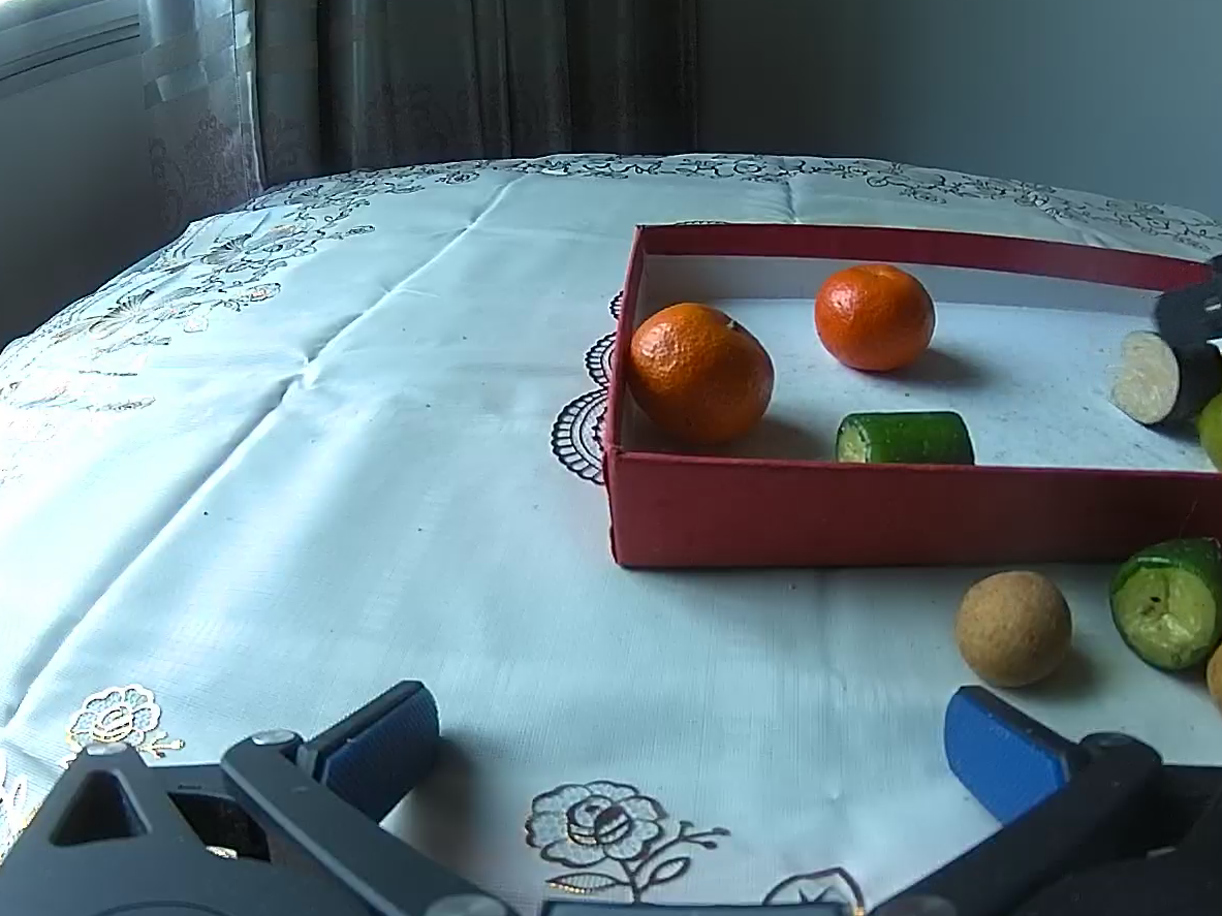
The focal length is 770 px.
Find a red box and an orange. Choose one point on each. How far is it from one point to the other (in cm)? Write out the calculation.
Red box: at (746, 502), depth: about 17.9 cm
Orange: at (700, 372), depth: about 21.5 cm
Offset across the image: about 3.8 cm
Depth offset = 21.5 - 17.9 = 3.6 cm
Distance = sqrt(offset across the image^2 + depth offset^2) = sqrt(3.8^2 + 3.6^2) = 5.2 cm
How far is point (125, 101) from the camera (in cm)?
57.4
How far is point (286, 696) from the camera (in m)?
0.154
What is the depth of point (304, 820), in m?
0.074
